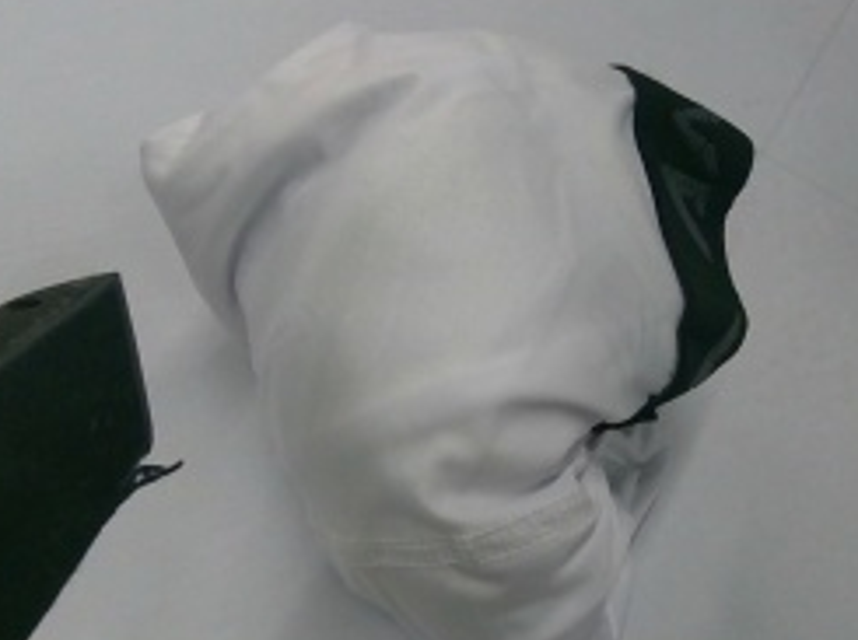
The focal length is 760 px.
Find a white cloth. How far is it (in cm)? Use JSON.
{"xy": [407, 201], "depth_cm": 13.7}
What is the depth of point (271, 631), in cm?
17.6
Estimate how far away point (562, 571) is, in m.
0.132
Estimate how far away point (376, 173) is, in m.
0.141
